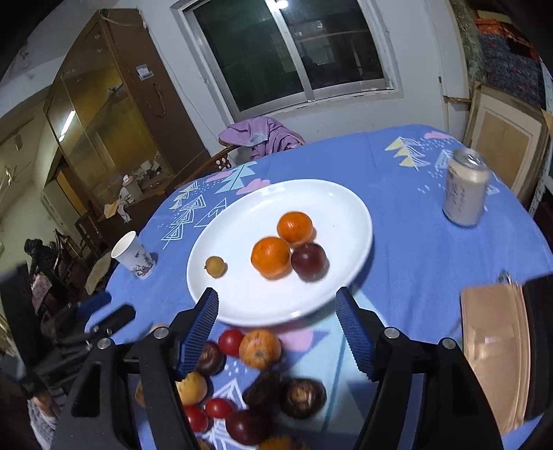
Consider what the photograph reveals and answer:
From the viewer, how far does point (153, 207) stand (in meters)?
1.115

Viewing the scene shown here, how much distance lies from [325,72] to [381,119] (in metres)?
0.464

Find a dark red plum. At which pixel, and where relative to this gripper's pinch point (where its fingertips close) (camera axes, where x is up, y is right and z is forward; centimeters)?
(309, 261), offset (1.0, 3.2, 8.9)

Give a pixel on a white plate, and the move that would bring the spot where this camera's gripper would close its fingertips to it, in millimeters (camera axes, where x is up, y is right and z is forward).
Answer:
(332,204), offset (83, 80, 178)

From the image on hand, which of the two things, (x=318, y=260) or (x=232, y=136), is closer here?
(x=318, y=260)

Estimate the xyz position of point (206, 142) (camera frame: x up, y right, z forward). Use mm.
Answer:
(682, -520, 1384)

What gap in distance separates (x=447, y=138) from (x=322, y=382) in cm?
54.1

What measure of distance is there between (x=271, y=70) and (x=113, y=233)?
1734 mm

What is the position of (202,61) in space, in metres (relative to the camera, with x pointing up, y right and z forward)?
(1.166, -0.506, 0.993)

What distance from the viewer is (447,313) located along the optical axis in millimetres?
150

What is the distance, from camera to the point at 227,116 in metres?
1.296

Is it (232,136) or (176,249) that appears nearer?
(176,249)

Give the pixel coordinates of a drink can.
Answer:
[465, 187]

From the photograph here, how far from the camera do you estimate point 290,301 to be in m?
0.227

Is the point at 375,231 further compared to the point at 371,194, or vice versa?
the point at 371,194

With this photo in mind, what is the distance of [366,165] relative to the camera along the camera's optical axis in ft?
1.237

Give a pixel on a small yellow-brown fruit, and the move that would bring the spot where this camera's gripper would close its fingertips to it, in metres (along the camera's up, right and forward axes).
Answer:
(215, 267), offset (-0.005, -0.086, 0.150)

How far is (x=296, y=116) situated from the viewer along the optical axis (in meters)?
1.174

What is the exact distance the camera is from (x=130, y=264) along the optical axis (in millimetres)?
342

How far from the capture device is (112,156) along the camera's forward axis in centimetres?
133.5

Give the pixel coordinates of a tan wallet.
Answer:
(494, 350)

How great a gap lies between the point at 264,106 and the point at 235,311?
4.686 feet
